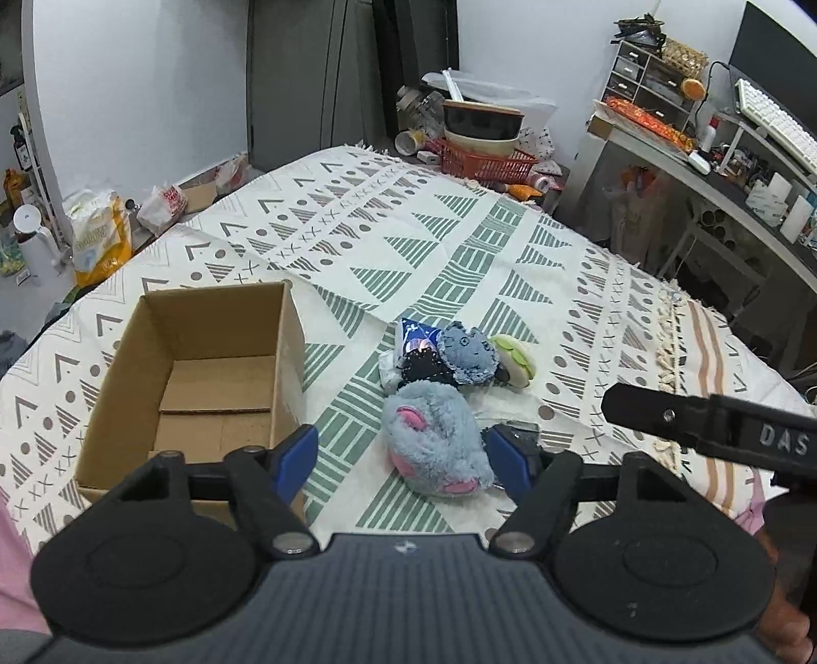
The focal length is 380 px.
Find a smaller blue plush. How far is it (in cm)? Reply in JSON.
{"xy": [466, 351], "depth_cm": 33.6}
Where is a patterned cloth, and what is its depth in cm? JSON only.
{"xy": [373, 238], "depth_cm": 53.1}
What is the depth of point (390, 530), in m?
0.275
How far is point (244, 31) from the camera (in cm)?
108.0
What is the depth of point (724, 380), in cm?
42.8
